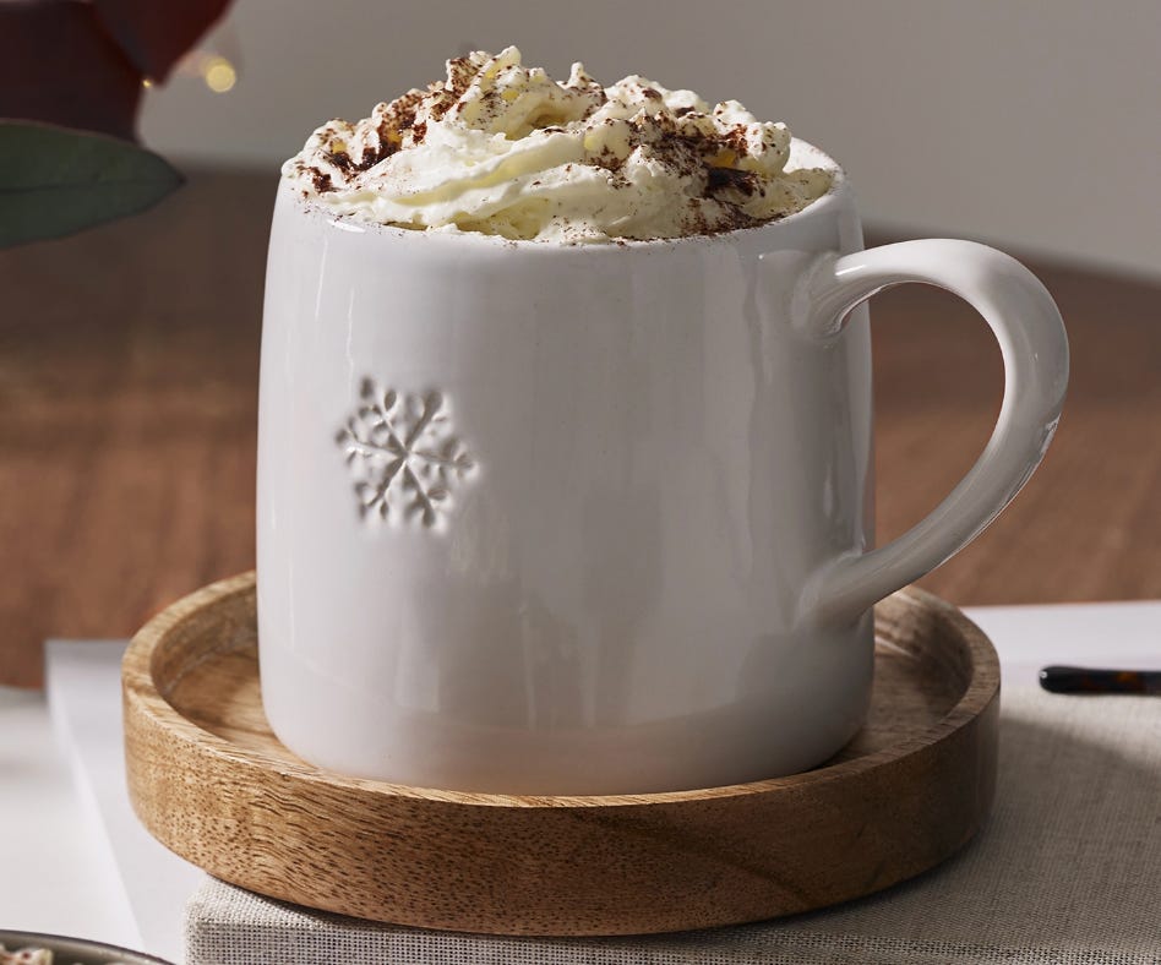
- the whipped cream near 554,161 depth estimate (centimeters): 42.0
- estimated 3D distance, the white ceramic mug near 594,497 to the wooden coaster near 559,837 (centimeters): 5.2
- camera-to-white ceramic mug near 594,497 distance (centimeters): 41.6
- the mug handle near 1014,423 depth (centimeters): 42.0
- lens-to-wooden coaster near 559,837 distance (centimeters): 41.4
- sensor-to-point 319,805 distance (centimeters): 42.1
